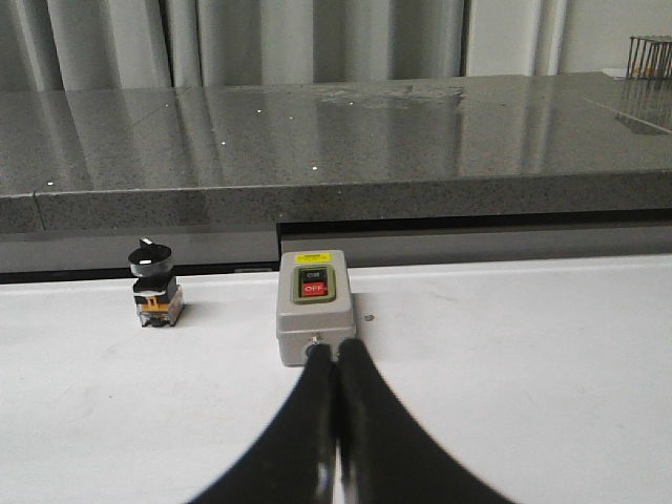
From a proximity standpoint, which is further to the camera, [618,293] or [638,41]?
[638,41]

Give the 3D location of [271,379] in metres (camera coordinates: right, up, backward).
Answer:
(-0.046, -0.104, -0.387)

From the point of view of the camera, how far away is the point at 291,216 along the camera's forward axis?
1.660 feet

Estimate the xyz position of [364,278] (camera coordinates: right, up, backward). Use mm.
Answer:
(32, -39, -519)

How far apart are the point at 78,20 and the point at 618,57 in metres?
1.08

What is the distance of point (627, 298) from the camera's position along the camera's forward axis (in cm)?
47.2

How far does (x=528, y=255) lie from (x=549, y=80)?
590 mm

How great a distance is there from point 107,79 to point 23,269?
670mm

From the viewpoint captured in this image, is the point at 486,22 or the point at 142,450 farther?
the point at 486,22

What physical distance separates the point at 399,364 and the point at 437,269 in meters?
0.16

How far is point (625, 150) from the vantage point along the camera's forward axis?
1.831ft

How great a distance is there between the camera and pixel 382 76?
1.08m

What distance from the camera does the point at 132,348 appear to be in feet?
1.40

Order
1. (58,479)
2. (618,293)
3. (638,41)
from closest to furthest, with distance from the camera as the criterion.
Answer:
(58,479) < (618,293) < (638,41)

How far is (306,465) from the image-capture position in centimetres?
6.8

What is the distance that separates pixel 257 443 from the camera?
75 millimetres

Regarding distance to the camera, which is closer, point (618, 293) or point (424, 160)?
point (618, 293)

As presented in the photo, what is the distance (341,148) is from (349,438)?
0.55m

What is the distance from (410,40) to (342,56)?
144 mm

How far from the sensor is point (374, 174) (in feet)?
1.69

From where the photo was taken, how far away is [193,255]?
53.6 centimetres

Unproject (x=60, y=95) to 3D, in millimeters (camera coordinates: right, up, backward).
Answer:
(-519, 276, -995)

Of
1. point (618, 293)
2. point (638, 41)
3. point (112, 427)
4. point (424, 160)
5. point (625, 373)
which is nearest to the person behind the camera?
point (112, 427)
